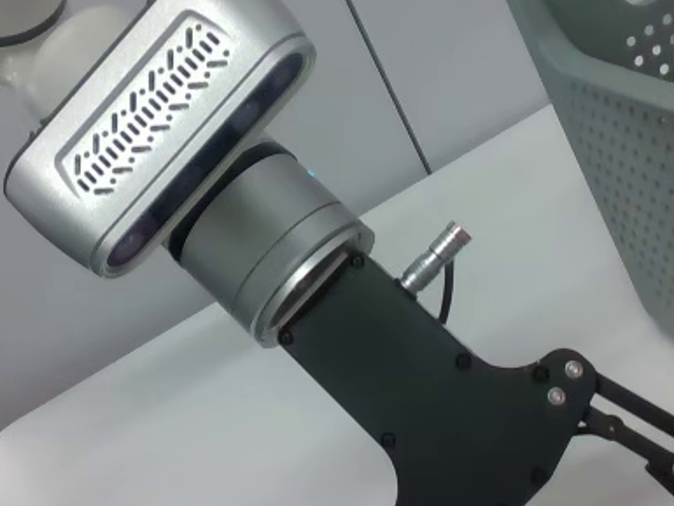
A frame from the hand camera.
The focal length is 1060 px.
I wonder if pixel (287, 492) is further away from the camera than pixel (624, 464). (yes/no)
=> Yes.
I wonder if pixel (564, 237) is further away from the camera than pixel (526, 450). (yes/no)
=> Yes.
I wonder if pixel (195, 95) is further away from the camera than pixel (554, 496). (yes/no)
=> No.
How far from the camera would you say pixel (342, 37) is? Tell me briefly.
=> Pixel (342, 37) lies at roughly 76.8 cm from the camera.
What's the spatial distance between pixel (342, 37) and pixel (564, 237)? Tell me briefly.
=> Pixel (564, 237) lies at a distance from pixel (342, 37) of about 24.2 cm.
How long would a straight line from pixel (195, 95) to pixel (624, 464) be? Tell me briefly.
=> A straight line from pixel (195, 95) to pixel (624, 464) would be 24.5 cm long.
